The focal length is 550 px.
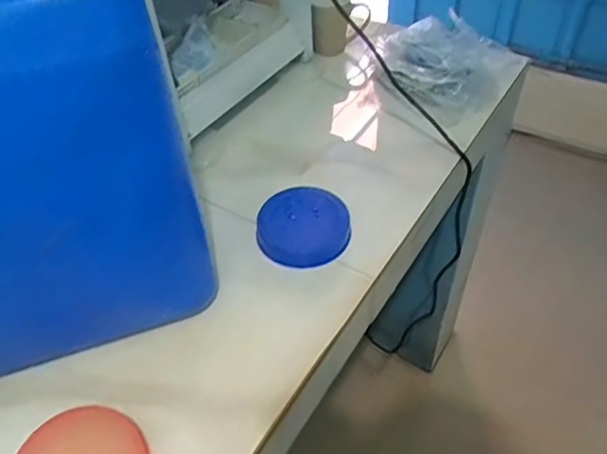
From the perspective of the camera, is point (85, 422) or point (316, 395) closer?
point (85, 422)

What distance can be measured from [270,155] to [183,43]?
0.251m

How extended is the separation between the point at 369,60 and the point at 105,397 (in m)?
0.745

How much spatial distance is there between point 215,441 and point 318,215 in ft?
0.973

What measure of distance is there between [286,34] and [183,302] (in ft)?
1.720

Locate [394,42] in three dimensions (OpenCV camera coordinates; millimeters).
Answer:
(159, -322, 955)

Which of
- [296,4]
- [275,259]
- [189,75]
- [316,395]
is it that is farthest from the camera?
[296,4]

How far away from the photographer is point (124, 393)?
0.558m

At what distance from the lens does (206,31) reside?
0.882m

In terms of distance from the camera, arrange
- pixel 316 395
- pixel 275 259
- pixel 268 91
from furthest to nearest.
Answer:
pixel 268 91, pixel 275 259, pixel 316 395

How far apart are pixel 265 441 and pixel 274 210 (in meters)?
0.289

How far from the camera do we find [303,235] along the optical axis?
686 millimetres

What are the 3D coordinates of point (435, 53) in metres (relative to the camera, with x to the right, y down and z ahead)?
(0.218, -0.287, 0.906)

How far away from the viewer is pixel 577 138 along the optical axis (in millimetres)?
2063

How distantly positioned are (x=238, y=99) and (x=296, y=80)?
11.6 centimetres

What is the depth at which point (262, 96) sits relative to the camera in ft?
3.354

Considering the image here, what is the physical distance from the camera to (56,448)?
0.505 meters

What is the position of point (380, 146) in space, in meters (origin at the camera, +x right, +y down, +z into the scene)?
(0.141, -0.149, 1.008)

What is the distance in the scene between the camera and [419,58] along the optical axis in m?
0.923

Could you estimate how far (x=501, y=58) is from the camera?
0.881m

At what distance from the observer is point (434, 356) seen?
1.500 meters

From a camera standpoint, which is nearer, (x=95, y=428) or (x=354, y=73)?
(x=95, y=428)

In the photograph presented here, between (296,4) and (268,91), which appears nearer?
(296,4)
